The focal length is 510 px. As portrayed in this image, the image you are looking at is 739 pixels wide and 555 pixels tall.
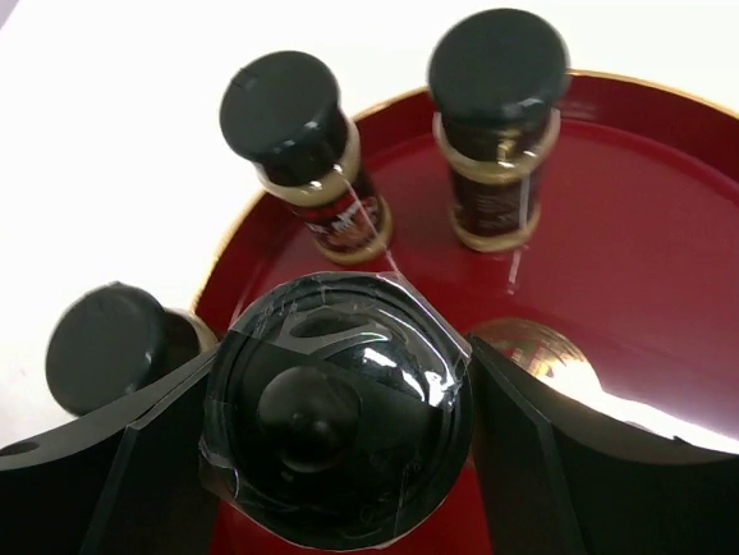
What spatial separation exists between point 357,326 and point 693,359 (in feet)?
0.549

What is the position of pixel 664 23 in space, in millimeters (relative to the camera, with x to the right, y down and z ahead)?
(153, -131, 260)

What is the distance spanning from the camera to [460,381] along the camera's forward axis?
0.113m

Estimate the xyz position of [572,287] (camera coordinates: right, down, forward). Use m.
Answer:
(0.091, 0.004, 0.226)

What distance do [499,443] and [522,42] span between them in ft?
0.369

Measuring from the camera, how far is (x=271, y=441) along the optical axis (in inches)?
4.08

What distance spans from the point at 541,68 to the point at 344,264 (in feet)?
0.433

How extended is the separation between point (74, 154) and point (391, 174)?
21.1 centimetres

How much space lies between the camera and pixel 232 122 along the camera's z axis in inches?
6.37

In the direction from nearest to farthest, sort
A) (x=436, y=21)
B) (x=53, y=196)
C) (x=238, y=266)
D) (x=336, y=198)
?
(x=336, y=198)
(x=238, y=266)
(x=436, y=21)
(x=53, y=196)

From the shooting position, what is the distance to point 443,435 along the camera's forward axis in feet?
0.358

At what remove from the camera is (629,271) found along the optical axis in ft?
0.730

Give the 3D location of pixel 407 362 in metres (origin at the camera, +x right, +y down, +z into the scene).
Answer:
(0.008, 0.019, 0.112)

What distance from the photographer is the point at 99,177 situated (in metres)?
0.310

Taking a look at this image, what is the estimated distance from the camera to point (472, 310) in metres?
0.231

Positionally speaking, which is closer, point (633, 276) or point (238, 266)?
point (633, 276)

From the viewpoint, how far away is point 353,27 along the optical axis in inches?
11.96

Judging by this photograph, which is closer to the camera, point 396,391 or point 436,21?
point 396,391

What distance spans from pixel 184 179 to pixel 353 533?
0.244 m

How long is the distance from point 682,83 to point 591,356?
0.146 meters

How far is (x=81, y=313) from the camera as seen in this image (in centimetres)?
15.0

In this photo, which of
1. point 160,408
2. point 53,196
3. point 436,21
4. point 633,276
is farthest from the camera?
point 53,196
